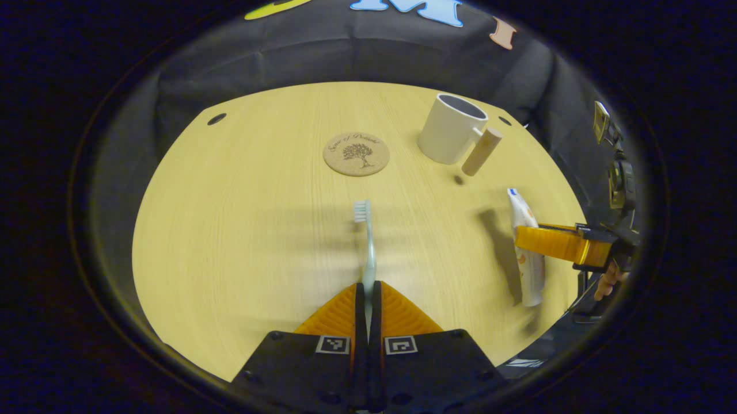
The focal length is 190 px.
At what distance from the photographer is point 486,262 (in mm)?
211

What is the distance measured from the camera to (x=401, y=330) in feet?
0.26

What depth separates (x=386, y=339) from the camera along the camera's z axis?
6.6 cm

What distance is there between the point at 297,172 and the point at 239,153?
0.471ft

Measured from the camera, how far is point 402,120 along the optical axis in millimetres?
348

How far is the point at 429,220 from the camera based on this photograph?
0.24 m

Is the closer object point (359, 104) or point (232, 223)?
point (232, 223)

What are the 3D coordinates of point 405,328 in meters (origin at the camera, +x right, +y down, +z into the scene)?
(0.021, 0.075, 0.082)

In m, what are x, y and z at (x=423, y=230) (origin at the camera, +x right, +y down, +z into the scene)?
(0.071, 0.030, 0.228)

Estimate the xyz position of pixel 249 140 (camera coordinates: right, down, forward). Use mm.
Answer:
(-237, -159, 285)

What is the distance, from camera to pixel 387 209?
0.782 ft

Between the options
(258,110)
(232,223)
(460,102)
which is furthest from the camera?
(258,110)

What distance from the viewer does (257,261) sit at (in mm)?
186

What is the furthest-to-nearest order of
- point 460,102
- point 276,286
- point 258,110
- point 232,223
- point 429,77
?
point 429,77 → point 258,110 → point 460,102 → point 232,223 → point 276,286

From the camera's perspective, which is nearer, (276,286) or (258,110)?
(276,286)

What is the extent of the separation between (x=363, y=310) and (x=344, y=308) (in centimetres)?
1.3

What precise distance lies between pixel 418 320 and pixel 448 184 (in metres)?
0.24

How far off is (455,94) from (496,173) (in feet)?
1.87

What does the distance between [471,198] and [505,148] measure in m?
0.27

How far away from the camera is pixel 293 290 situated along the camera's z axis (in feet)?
0.58

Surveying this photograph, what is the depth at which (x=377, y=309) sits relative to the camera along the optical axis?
0.347 feet

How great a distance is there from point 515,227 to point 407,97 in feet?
1.51

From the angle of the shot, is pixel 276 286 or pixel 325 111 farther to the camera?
pixel 325 111
